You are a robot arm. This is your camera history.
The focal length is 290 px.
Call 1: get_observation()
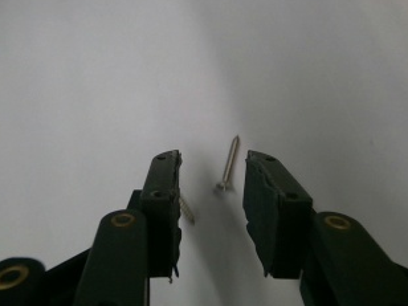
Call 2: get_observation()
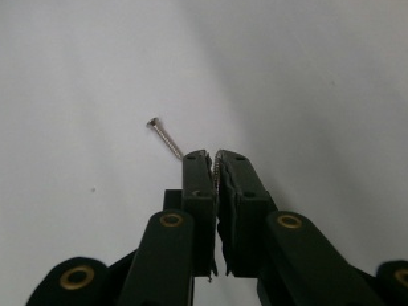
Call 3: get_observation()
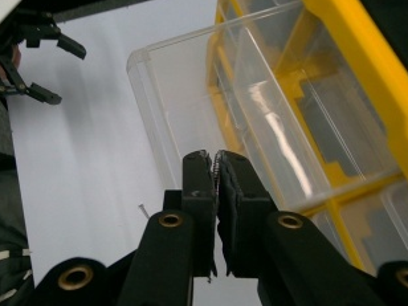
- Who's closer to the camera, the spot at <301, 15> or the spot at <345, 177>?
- Of the spot at <301, 15> and the spot at <345, 177>, the lower depth value goes to the spot at <301, 15>.
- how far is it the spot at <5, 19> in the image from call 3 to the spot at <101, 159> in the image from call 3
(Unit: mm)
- As the crow flies, the spot at <5, 19> in the image from call 3 to the spot at <101, 159> in the image from call 3 is 225 mm.
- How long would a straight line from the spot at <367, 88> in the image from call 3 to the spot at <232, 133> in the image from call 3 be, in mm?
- Taking depth into account, the spot at <367, 88> in the image from call 3 and the spot at <232, 133> in the image from call 3 are 293 mm apart.
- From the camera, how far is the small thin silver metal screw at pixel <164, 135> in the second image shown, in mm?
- The small thin silver metal screw at pixel <164, 135> in the second image shown is at a depth of 136 mm.
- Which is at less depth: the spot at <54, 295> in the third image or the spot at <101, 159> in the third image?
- Weighing the spot at <54, 295> in the third image against the spot at <101, 159> in the third image for camera distance, the nearer is the spot at <54, 295> in the third image.
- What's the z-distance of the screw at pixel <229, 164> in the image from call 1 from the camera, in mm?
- The image puts the screw at pixel <229, 164> in the image from call 1 at a depth of 125 mm.
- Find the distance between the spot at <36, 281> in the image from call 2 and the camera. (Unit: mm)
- The range from the camera to the spot at <36, 281> in the image from call 2 is 117 mm.
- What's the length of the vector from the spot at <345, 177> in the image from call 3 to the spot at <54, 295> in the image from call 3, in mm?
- In the real scene, the spot at <345, 177> in the image from call 3 and the spot at <54, 295> in the image from call 3 are separated by 226 mm, point to point.
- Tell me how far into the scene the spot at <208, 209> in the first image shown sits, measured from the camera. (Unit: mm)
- The spot at <208, 209> in the first image shown appears at a camera distance of 120 mm.
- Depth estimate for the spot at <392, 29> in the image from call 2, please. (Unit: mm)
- The camera is separated from the spot at <392, 29> in the image from call 2 by 150 mm.
